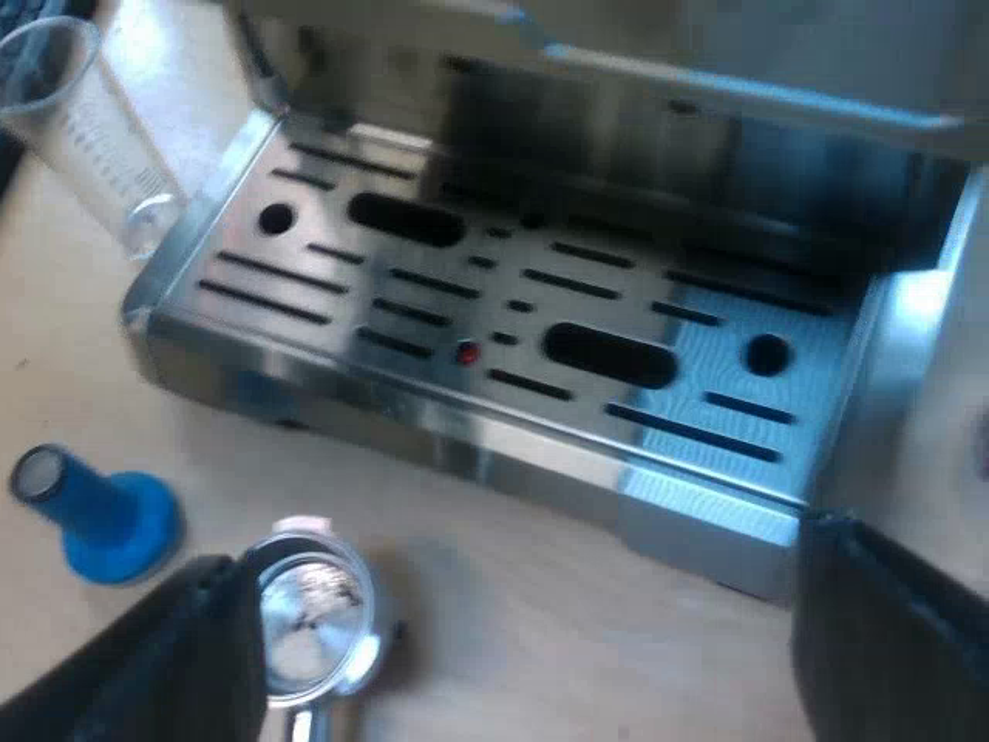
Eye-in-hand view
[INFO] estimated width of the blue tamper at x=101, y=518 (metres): 0.046
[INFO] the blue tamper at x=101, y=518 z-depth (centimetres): 38.8
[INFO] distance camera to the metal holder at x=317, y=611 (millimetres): 347
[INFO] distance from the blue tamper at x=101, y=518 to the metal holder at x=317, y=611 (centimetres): 10.8
